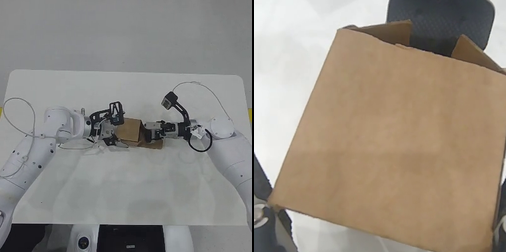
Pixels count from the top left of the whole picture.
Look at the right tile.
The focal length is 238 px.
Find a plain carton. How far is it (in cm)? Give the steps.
Pixel: (404, 124)
Edges: (307, 103), (503, 159)
Size in the image = √((503 - 307)² + (159 - 103)²) = 204 px
Real size ≈ 8.1 cm
Distance from the camera = focal length × real size / size in the image = 238 × 8.1 / 204 = 9.4 cm
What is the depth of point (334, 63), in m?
0.098
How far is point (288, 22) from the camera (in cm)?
19.9
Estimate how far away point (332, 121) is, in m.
0.089
